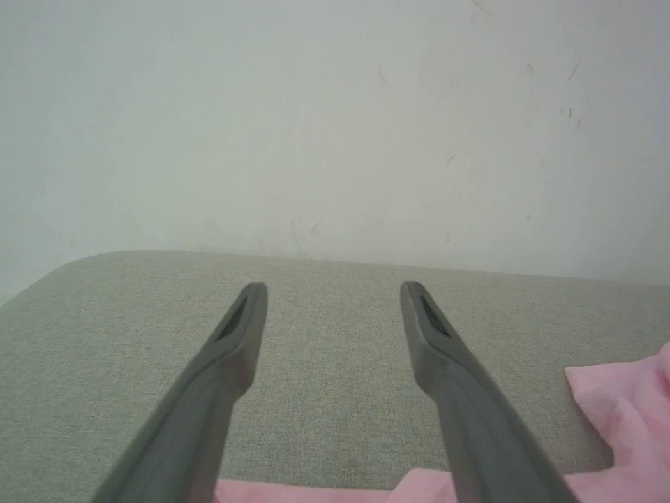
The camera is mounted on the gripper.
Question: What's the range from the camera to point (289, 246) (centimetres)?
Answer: 60.4 centimetres.

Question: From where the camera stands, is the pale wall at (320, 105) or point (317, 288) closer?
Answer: Point (317, 288).

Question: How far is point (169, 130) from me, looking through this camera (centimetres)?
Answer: 51.2 centimetres.

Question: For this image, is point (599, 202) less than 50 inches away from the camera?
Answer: Yes.

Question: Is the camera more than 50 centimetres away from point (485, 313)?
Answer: No.

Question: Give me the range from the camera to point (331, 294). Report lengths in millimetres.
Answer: 368 millimetres.

